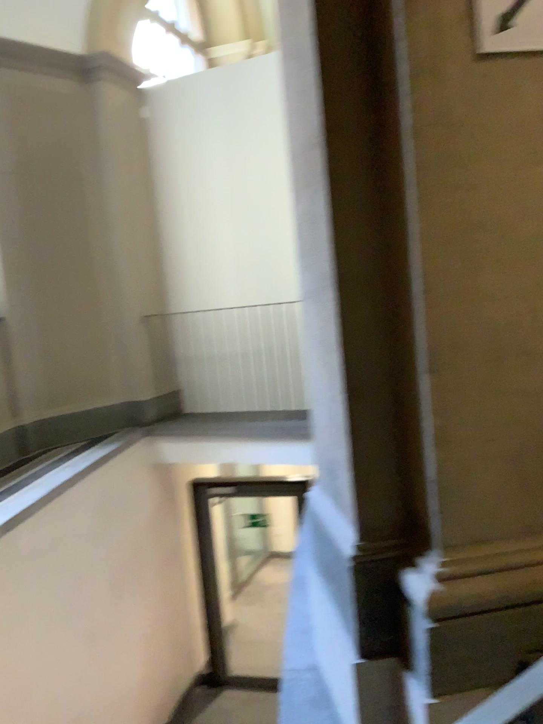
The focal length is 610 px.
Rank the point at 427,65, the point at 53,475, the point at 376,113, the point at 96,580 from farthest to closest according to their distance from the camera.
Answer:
the point at 96,580
the point at 53,475
the point at 376,113
the point at 427,65

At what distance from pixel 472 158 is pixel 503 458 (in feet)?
2.71

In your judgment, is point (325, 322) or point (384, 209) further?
point (325, 322)

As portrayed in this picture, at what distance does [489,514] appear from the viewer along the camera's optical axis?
1.71 meters

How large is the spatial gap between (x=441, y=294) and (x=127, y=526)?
13.1 feet

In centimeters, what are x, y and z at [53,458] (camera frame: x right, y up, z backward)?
(-163, -73, -451)

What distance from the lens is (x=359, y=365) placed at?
179 cm

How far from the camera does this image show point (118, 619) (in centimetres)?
477

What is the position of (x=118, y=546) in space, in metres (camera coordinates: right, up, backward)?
(-1.21, -1.47, -4.77)

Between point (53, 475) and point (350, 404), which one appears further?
point (53, 475)

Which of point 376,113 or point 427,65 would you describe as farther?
point 376,113

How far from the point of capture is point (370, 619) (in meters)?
1.82

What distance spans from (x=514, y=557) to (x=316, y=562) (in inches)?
27.2

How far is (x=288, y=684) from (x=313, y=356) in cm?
136

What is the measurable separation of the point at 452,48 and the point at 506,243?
528 mm

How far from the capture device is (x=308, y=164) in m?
1.84

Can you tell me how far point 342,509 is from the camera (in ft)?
6.22

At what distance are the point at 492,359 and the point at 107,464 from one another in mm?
3550

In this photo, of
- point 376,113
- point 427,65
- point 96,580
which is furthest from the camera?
point 96,580

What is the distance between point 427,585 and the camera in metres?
1.63

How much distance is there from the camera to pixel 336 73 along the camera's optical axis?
1.72 metres

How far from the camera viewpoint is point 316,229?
1.82m

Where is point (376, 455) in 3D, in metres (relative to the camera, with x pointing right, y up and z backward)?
(0.31, -0.29, -1.84)
